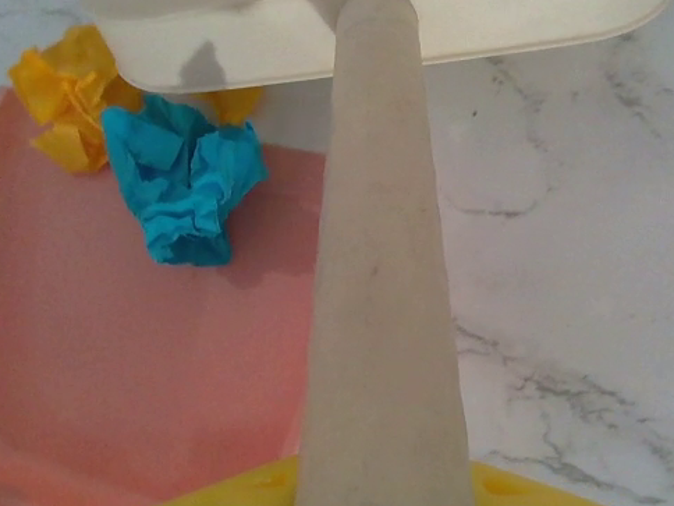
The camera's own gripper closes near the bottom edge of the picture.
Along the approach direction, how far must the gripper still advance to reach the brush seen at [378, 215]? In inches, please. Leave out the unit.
0.8
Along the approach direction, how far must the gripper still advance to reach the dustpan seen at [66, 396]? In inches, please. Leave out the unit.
3.3
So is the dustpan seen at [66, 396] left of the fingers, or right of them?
left
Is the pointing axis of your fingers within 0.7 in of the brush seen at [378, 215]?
No.
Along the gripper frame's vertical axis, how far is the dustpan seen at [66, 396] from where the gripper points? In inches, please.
1.8 down
